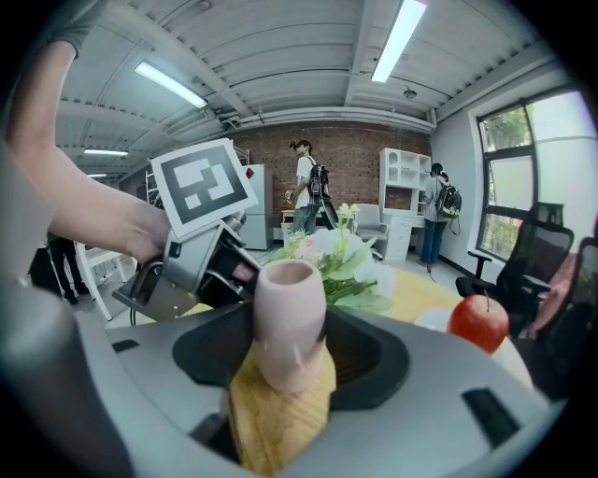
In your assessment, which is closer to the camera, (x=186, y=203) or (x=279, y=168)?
(x=186, y=203)

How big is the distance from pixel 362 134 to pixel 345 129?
33.8 cm

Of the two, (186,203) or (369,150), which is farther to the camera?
(369,150)

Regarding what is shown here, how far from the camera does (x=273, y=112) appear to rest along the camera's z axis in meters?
1.967

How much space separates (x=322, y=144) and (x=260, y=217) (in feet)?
5.967

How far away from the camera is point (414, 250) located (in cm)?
240.8

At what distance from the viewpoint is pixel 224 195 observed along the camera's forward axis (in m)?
0.103

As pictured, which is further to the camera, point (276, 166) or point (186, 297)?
point (276, 166)

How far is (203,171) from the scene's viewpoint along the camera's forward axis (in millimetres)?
94

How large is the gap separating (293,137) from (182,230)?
3061 mm

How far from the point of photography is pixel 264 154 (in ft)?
8.552

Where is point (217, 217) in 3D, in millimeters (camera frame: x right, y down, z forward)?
(-57, -16, 99)

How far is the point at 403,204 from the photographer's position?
233.2cm

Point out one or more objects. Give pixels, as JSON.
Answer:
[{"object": "pink vase", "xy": [291, 313]}]

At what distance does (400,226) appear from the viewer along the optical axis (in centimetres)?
189.6

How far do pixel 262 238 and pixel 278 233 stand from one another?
523 mm

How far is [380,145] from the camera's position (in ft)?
7.075

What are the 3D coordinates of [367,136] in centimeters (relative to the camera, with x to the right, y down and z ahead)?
(141.1, -194.8, 216.9)
